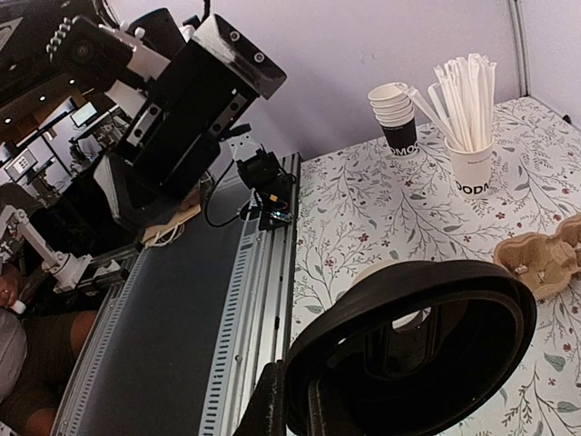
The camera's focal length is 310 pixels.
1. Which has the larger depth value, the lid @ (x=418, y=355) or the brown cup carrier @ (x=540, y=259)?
The brown cup carrier
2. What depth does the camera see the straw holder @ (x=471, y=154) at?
425 mm
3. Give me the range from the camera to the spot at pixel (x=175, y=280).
680 mm
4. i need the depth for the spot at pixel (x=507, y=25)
590 mm
